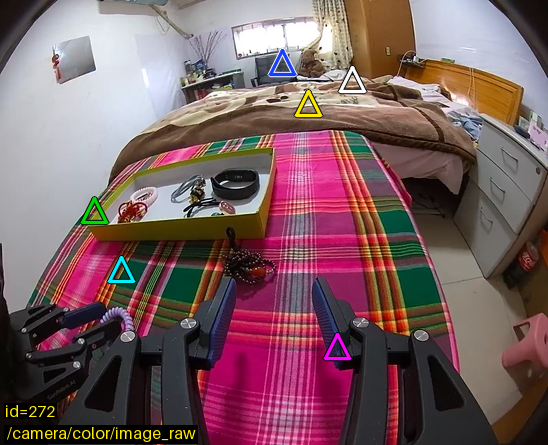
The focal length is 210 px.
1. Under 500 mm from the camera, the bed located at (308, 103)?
No
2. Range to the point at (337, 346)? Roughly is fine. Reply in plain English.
From where the picture was taken, the point at (337, 346) is about 70 mm away.
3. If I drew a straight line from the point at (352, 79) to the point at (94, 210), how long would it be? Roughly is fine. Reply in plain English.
A string stretched from the point at (352, 79) to the point at (94, 210) would measure 1701 mm.
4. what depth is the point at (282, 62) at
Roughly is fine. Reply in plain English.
Measured from the camera, the point at (282, 62) is 2054 mm away.
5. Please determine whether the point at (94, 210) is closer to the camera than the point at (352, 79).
Yes
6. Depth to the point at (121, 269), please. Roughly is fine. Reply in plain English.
Along the camera's viewing axis, the point at (121, 269) is 202 mm out.
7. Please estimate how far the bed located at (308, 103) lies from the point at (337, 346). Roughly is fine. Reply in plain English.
The bed located at (308, 103) and the point at (337, 346) are 1004 mm apart.
